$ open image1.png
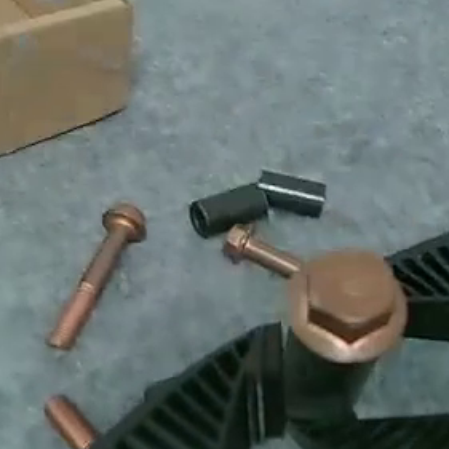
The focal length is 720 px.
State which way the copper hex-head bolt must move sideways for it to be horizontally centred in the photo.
left
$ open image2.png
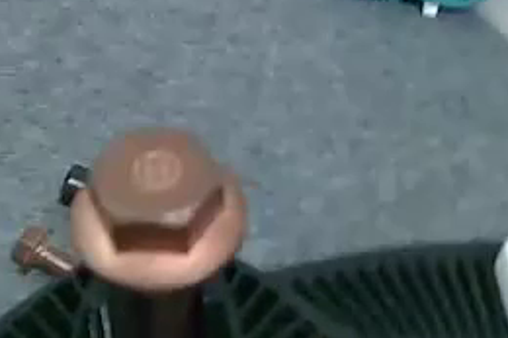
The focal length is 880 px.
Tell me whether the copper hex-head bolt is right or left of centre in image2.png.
left
